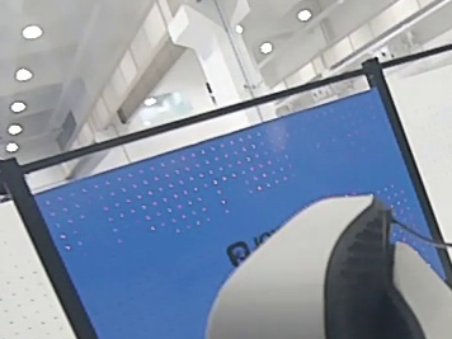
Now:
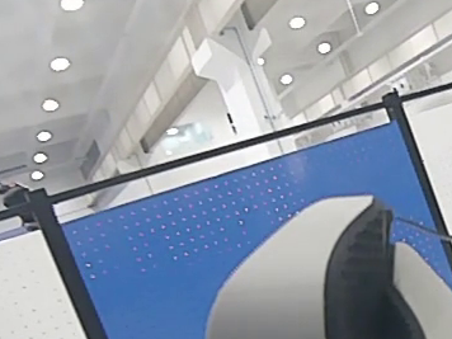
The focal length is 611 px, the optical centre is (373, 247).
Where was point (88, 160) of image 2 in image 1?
[64, 131]
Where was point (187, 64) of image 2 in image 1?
[163, 31]
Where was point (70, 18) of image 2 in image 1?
out of view
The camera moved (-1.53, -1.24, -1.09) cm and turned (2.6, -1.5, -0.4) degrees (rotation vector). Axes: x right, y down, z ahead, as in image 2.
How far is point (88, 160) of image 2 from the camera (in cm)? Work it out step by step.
Match in image 1: (64, 131)
Lens distortion: too large to triangulate
Estimated depth ≈ 659.2 cm
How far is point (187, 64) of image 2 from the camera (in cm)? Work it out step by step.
Match in image 1: (163, 31)
Lens distortion: small
Without the rotation = (163, 31) rotated by (-2.6, 1.5, 0.4) degrees = (185, 62)
Parallax in x = 185 - 187 = -2 px, too small to triangulate
Estimated depth ≈ 608.7 cm
